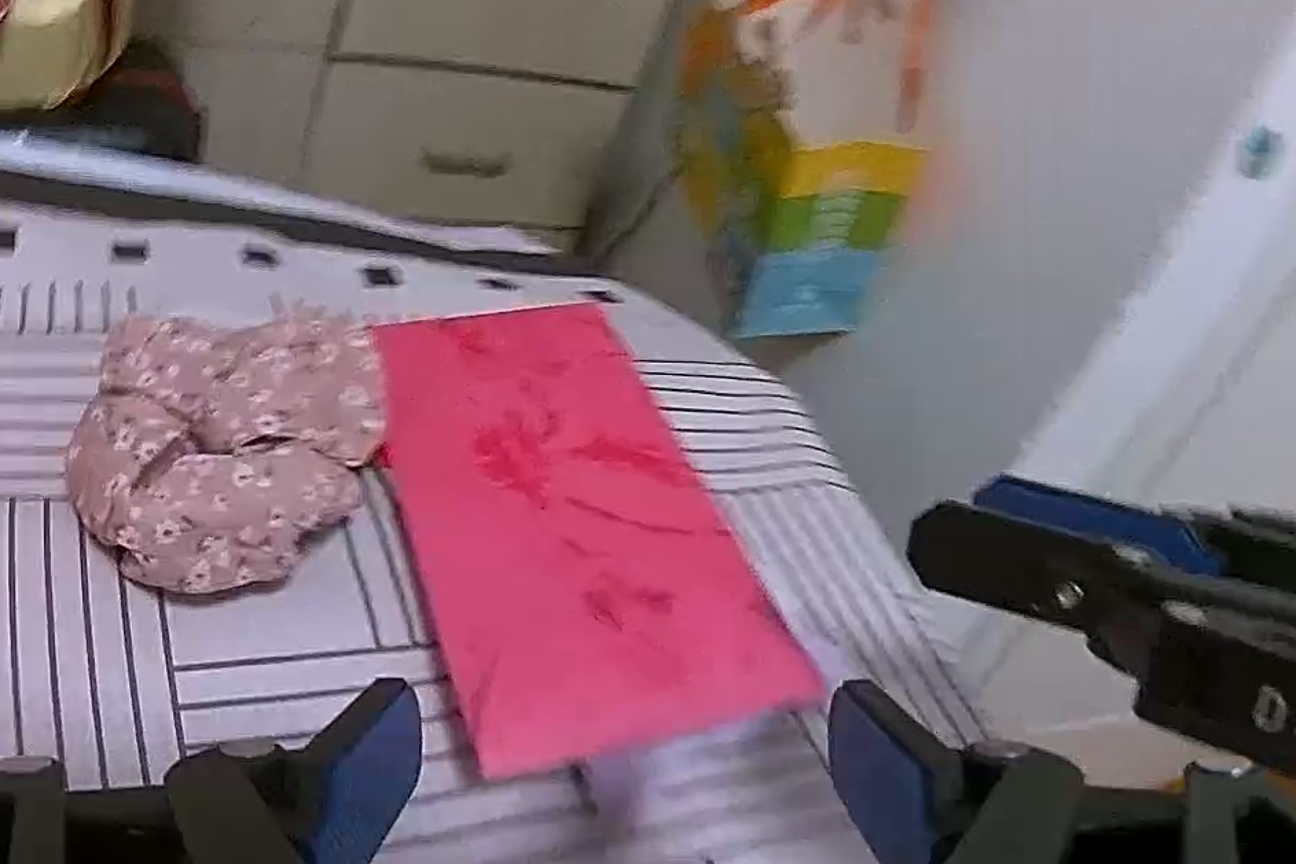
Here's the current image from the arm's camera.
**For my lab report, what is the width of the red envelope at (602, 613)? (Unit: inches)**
Around 3.4 in, I'd say.

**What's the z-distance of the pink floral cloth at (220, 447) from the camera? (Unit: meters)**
Close to 0.247 m.

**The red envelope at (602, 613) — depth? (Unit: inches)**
It's about 10.3 in away.

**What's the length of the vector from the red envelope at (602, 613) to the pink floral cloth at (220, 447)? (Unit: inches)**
I get 4.2 in.

